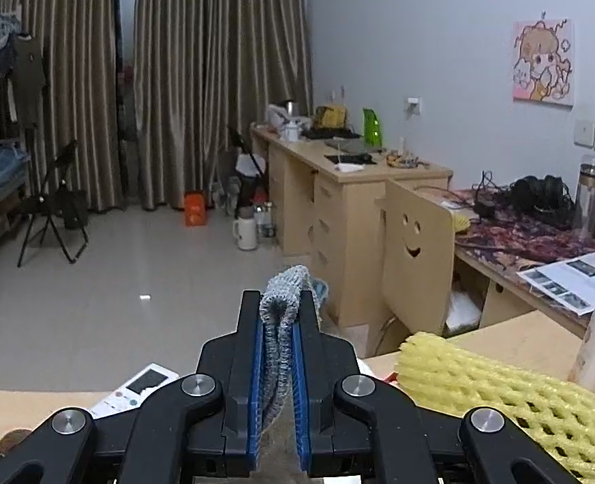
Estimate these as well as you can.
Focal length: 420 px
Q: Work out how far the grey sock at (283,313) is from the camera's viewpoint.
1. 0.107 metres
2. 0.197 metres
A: 1
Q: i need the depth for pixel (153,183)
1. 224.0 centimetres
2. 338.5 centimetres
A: 2
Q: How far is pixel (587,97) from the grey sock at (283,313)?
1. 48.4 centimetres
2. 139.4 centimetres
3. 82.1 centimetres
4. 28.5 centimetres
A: 2
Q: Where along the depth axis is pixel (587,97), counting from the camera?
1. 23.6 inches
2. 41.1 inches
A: 2
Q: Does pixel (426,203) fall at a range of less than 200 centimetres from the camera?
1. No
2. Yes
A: 2
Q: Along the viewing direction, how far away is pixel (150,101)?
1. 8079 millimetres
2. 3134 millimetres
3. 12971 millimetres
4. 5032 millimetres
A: 2
